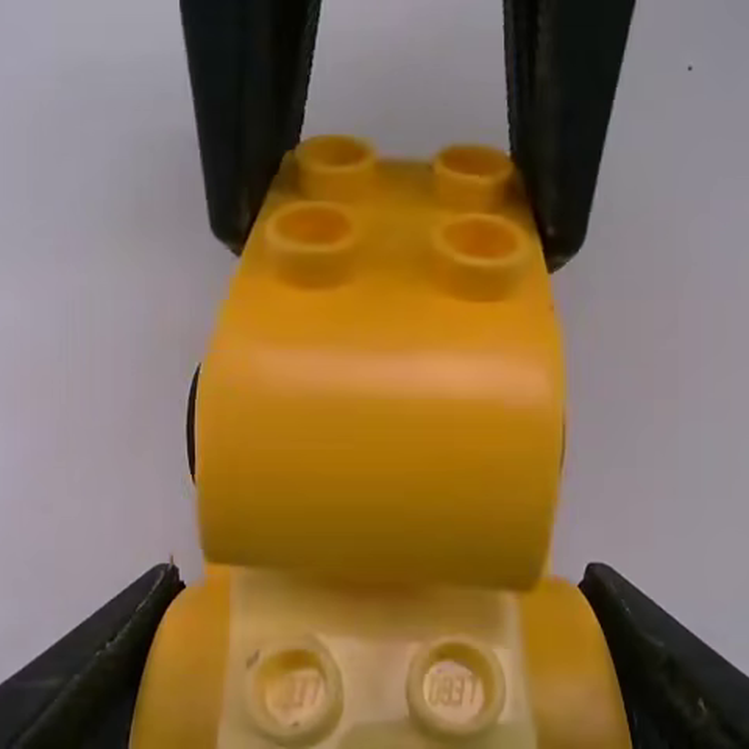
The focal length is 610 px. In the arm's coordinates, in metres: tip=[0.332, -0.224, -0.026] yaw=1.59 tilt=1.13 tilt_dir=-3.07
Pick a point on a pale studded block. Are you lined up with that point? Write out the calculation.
Pale studded block: pixel (378, 687)
Where the gripper would land if lowered vertically: (370, 601)
Gap right in the picture ≈ 0.004 m
Gap up in the picture ≈ -0.018 m
Picture right, in the arm's axes = (cos(yaw), sin(yaw)) = (cos(1.59), sin(1.59)) = (-0.019, 1.000)
Picture up, in the arm's axes = (-sin(yaw), cos(yaw)) = (-1.000, -0.019)
Move = gap right * picture right + gap up * picture up = 0.004 * (-0.019, 1.000) + (-0.018) * (-1.000, -0.019) = (0.018, 0.004) m
New position = tip + move = (0.332, -0.224) + (0.018, 0.004) = (0.350, -0.220) m
Length of the move = sqrt(0.018^2 + 0.004^2) = 0.018 m
Lined up (within 0.02 m)? 0.018 < 0.02, so yes
